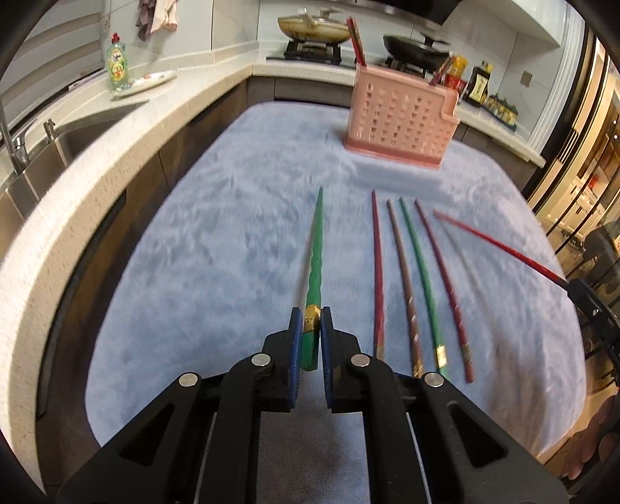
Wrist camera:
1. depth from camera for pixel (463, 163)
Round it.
Approximately 17 inches.
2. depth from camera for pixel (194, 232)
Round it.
Approximately 9 inches.
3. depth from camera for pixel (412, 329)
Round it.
Approximately 8 inches.
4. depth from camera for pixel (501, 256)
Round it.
Approximately 10 inches.
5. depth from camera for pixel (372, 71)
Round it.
Approximately 10 inches.
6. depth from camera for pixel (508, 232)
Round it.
Approximately 12 inches.
